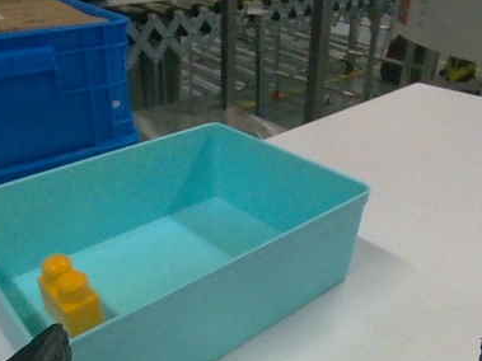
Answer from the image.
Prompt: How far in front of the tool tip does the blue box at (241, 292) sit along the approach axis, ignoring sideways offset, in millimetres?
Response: 236

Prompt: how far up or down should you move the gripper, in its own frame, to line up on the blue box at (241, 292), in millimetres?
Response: down 183

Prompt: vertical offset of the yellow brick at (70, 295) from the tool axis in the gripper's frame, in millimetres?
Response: down 198

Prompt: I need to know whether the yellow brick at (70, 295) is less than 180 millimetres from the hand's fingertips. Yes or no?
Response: No

